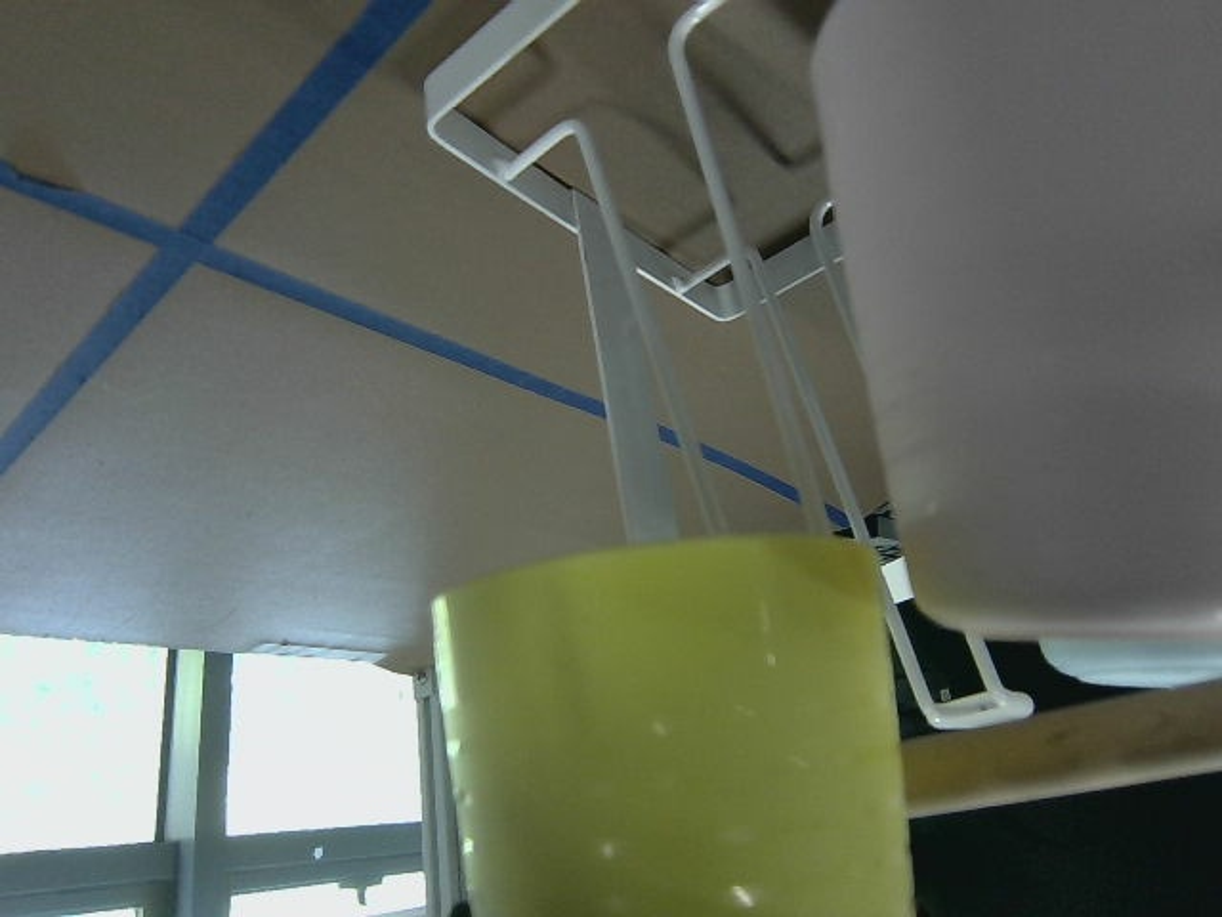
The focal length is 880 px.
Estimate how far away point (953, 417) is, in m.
0.104
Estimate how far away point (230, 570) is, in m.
0.487
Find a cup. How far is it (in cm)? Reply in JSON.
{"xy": [673, 744], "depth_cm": 9.1}
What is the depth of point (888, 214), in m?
0.113
